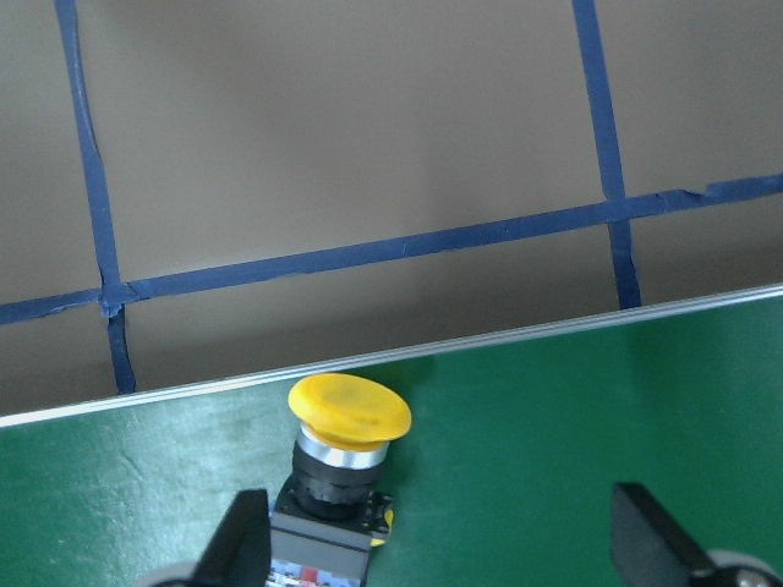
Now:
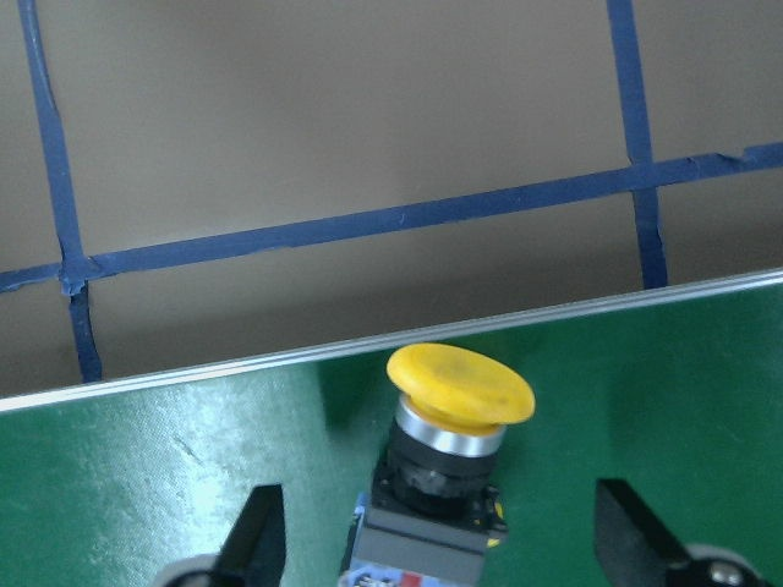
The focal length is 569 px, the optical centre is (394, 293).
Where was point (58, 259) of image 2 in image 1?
[98, 285]
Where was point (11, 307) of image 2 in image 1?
[55, 328]
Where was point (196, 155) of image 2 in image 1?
[221, 193]
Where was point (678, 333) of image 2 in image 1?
[639, 348]
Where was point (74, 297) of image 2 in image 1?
[111, 319]
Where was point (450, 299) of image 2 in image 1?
[447, 319]
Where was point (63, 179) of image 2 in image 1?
[103, 214]
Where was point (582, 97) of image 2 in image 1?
[562, 141]
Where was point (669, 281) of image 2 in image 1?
[641, 304]
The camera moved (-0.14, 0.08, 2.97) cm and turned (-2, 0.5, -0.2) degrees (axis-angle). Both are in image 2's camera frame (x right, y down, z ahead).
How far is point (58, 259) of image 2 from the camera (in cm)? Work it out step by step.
In image 1: (98, 285)
Lens distortion: small
Without the rotation = (98, 285) rotated by (2, -0.5, 0.2) degrees = (91, 264)
Parallax in x = 91 - 58 = 33 px
Pixels from centre = 91 - 394 = -303 px
Depth = (focal length × move right - pixels from centre × move ahead) / parallax = (569 × (-0.14) - (-303) × 2.97) / 33 = (-79.66 - (-899.91)) / 33 = 820.25 / 33 = 24.9 cm
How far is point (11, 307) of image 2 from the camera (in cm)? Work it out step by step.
In image 1: (55, 328)
Lens distortion: small
Without the rotation = (55, 328) rotated by (2, -0.5, 0.2) degrees = (49, 307)
Parallax in x = 49 - 11 = 38 px
Pixels from centre = 49 - 394 = -345 px
Depth = (focal length × move right - pixels from centre × move ahead) / parallax = (569 × (-0.14) - (-345) × 2.97) / 38 = (-79.66 - (-1024.65)) / 38 = 944.99 / 38 = 24.9 cm
